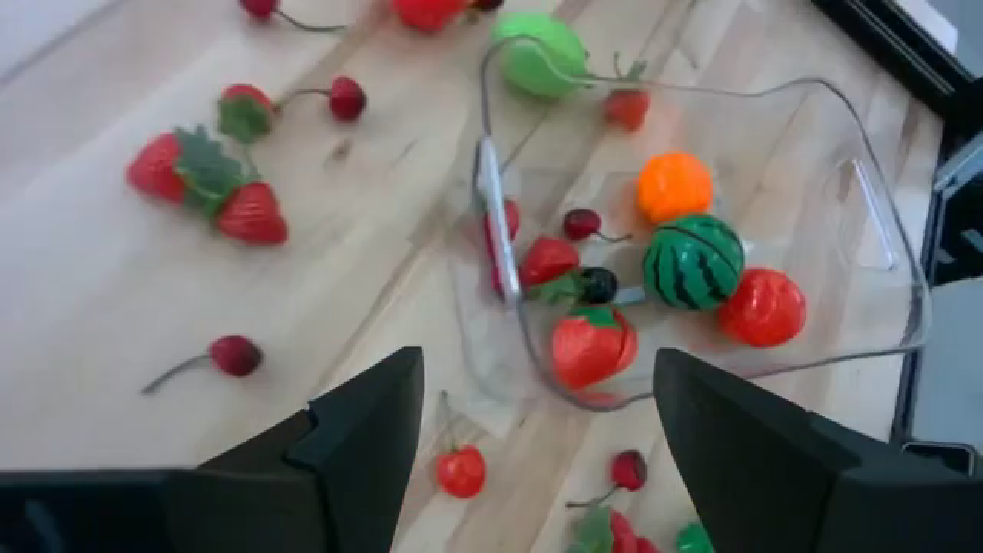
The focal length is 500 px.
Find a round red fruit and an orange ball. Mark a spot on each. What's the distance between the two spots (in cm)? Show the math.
Round red fruit: at (762, 314), depth ≈ 31.8 cm
Orange ball: at (673, 177), depth ≈ 33.4 cm
Offset across the image ≈ 10.5 cm
Depth offset = 33.4 - 31.8 = 1.6 cm
Distance = √(offset across the image² + depth offset²) = √(10.5² + 1.6²) = 10.6 cm
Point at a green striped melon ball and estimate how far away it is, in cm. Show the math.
Position in the image: (695, 255)
Edges: (644, 261), (744, 261)
Apparent size = 744 - 644 = 100 px
Real size ≈ 5.9 cm
Distance = focal length · real size / apparent size = 500 · 5.9 / 100 = 29.5 cm
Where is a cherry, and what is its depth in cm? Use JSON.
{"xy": [234, 354], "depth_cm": 22.9}
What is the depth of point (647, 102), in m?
0.37
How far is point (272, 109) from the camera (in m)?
0.28
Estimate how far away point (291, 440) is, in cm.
6.5
